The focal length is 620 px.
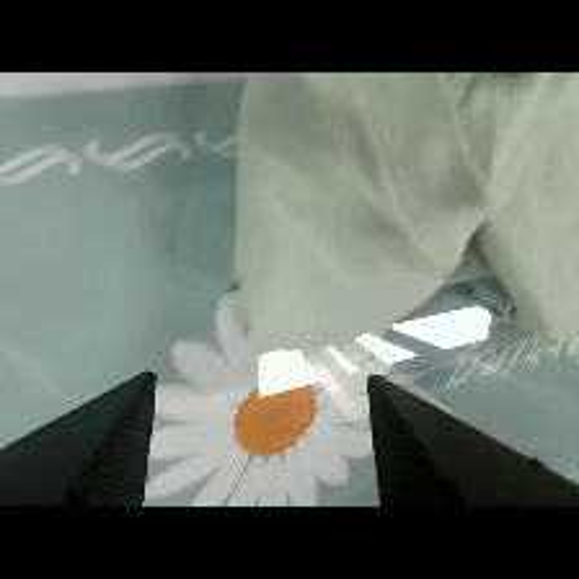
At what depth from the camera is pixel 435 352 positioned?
29.5cm

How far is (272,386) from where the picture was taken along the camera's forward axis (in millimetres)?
257

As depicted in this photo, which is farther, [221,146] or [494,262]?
[494,262]

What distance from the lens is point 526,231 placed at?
0.945 feet

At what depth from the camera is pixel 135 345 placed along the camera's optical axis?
222 mm

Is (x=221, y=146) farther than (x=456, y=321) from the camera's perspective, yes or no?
No

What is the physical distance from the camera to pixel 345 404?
27.9cm

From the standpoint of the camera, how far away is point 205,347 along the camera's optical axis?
9.27 inches

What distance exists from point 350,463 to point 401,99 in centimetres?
16.6

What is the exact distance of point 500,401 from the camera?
331 millimetres

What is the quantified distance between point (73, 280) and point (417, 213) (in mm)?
140

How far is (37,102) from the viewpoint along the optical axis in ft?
0.592

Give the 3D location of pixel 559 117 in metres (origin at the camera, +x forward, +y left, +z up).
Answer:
(0.274, -0.128, 0.080)

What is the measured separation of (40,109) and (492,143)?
181 mm

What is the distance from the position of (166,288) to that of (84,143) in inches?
2.24

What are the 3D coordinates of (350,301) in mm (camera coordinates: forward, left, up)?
(259, -34, -1)

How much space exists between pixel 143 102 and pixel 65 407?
0.355 feet

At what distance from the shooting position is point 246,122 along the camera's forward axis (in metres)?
0.211

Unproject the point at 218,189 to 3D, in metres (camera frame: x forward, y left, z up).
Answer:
(0.215, 0.018, 0.038)

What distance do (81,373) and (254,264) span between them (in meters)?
0.073
